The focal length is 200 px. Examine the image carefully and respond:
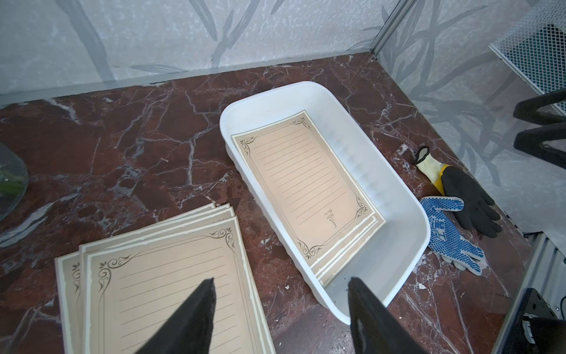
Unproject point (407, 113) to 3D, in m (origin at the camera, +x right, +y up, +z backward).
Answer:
(0.383, 0.177, -0.602)

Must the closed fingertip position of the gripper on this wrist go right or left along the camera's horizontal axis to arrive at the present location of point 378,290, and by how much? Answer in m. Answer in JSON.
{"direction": "right", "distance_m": 0.139}

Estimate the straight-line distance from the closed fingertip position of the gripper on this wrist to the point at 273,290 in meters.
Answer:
0.223

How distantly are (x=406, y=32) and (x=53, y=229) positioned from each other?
0.963 m

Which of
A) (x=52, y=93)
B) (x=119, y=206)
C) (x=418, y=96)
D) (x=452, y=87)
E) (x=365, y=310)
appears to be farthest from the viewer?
(x=418, y=96)

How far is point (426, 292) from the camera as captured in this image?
1.206 feet

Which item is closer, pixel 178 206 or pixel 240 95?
pixel 178 206

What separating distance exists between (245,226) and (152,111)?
25.1 cm

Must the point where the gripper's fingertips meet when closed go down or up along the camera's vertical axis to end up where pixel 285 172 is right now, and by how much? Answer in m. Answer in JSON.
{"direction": "up", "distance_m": 0.057}

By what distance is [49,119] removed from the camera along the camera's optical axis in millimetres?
295

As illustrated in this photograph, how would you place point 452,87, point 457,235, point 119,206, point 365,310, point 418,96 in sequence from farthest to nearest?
1. point 418,96
2. point 452,87
3. point 457,235
4. point 119,206
5. point 365,310

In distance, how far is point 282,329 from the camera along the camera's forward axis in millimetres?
275

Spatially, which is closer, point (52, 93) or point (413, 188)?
point (52, 93)

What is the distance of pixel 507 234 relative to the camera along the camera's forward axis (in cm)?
50.7

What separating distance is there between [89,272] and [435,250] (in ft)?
1.883

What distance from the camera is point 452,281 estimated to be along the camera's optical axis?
1.296 ft

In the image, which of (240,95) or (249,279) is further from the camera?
(240,95)

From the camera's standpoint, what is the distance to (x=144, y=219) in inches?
10.99

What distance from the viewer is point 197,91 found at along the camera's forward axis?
0.397 m

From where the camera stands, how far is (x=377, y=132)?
0.519 metres

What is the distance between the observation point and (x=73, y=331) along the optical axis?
21.5cm

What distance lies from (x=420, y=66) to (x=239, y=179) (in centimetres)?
71.4

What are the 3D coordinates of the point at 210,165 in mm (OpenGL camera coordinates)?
(-123, 17, -341)

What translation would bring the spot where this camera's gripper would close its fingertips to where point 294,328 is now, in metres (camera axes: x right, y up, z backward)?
(0.017, -0.151, -0.184)

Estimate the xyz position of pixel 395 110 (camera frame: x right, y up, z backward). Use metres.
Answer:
(0.340, 0.184, -0.591)

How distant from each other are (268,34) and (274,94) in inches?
8.37

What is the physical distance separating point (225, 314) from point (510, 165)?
81.4 centimetres
